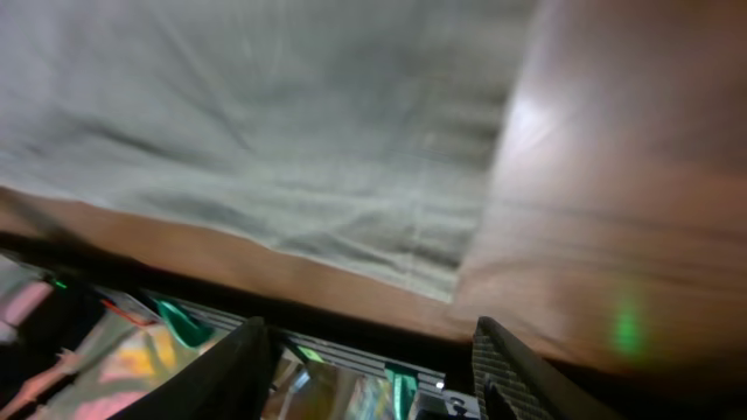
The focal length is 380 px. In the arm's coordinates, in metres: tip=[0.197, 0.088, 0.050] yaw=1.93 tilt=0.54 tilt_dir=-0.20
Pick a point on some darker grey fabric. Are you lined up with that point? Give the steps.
Darker grey fabric: pixel (278, 121)
Going straight down, the gripper lands at: (427, 170)
Error right in the image ~ -0.059 m
Error up in the image ~ 0.006 m
Image right, in the arm's axes = (cos(yaw), sin(yaw)) = (cos(1.93), sin(1.93)) = (-0.352, 0.936)
Image up, in the arm's axes = (-sin(yaw), cos(yaw)) = (-0.936, -0.352)
Move = error right * image right + error up * image up = -0.059 * (-0.352, 0.936) + 0.006 * (-0.936, -0.352) = (0.015, -0.057) m
Target = tip + move = (0.197, 0.088) + (0.015, -0.057) = (0.212, 0.031) m
Distance to move = sqrt(0.015**2 + (-0.057)**2) = 0.059 m
Lined up (within 0.02 m)? 0.059 >= 0.02, so no
